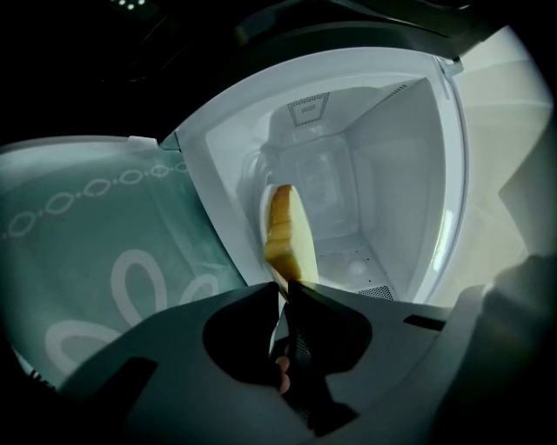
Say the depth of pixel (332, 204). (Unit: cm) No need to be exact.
30 centimeters
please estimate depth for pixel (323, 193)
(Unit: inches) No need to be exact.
12 inches
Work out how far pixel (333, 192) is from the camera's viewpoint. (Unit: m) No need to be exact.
0.29 meters
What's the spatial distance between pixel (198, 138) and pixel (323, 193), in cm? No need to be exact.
27 centimeters
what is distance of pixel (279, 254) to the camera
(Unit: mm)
95 millimeters
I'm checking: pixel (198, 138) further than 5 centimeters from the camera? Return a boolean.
true
